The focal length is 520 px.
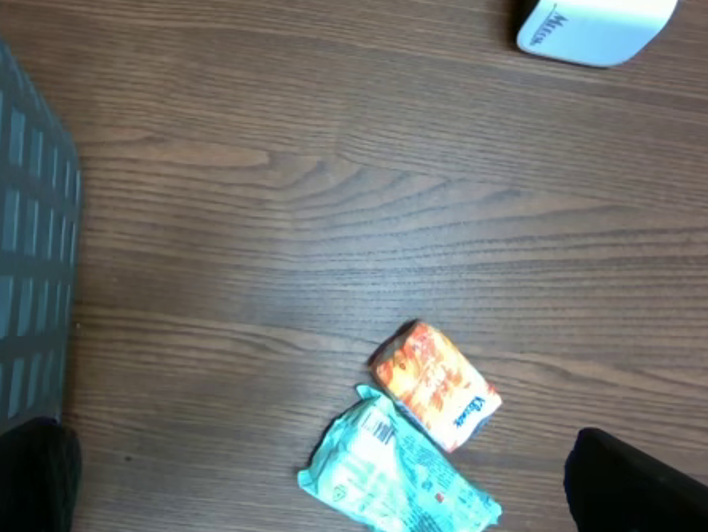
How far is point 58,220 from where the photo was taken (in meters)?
0.274

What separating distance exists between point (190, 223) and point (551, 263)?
26.3 cm

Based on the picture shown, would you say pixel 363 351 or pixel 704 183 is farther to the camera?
pixel 704 183

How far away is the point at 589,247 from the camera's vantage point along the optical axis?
0.398 m

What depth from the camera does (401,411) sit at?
1.155 ft

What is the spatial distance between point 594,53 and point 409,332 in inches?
9.63

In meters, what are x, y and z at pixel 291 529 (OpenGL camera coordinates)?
(-0.043, -0.180, -0.349)

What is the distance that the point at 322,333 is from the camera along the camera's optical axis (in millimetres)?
361

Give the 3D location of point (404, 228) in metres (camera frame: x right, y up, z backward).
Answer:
(0.036, 0.027, -0.376)

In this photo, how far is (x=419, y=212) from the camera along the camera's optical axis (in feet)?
1.243

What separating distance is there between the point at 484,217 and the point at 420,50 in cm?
13.3

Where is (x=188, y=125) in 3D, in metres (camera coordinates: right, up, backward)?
(-0.117, 0.099, -0.358)

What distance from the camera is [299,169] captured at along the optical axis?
1.207ft

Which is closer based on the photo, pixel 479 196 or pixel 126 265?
pixel 126 265

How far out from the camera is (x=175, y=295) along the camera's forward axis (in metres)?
0.347

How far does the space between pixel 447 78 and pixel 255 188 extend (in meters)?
0.166

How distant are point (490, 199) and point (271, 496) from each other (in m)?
0.261

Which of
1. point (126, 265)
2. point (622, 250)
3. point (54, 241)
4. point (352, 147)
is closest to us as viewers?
point (54, 241)

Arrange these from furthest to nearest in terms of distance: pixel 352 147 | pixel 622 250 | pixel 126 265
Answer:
pixel 622 250 > pixel 352 147 > pixel 126 265

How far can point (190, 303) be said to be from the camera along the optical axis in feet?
1.144

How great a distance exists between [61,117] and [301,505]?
1.032ft

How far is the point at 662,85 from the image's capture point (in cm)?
41.8

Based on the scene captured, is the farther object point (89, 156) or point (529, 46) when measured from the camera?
point (529, 46)
